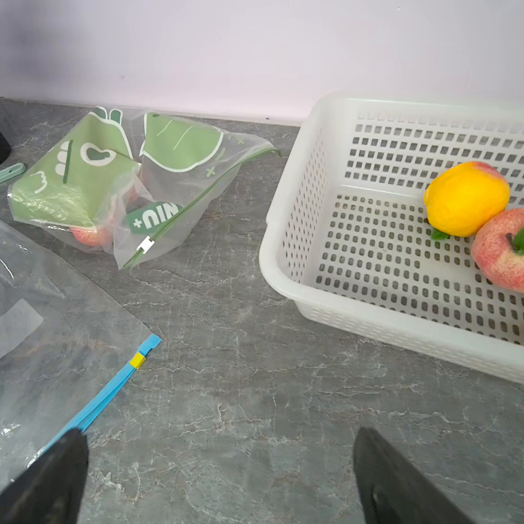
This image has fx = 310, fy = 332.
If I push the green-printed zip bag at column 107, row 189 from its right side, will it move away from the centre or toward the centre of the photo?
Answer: Away from the centre.
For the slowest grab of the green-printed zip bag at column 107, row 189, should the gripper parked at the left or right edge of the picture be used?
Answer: Right.
